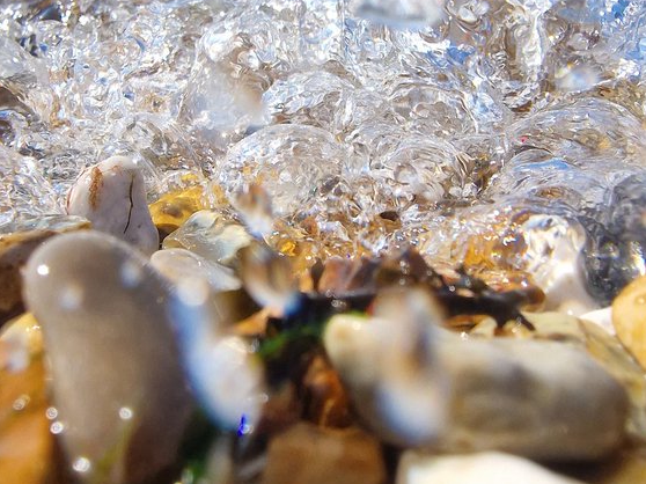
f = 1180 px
Operator: At what distance from the camera does the wet pebble near (x=474, y=387) appear? In inches, please. Digits only.
Robot: 6.2
Operator: How far does the spot at (x=95, y=482) lie from the point of view of this shot? In inches, please. Digits only.
Robot: 6.0
Operator: Estimate the distance from the camera to the spot at (x=283, y=353). In inches, please. Digits only.
Robot: 6.9
Operator: The spot at (x=515, y=407) is how far from the camera? In inches, please. Digits only.
Robot: 6.2
Operator: Estimate how far from the lens the spot at (x=585, y=442) is. In inches, please. Digits only.
Robot: 6.2
